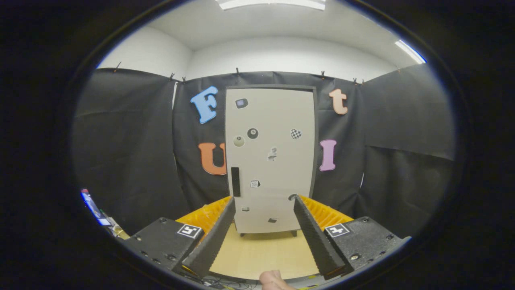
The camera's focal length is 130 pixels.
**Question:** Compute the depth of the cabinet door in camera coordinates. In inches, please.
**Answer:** 18.9

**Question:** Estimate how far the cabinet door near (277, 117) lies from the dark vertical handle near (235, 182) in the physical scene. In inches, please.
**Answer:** 13.5

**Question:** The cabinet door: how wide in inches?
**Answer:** 14.3

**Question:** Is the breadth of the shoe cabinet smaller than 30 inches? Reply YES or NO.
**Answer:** YES

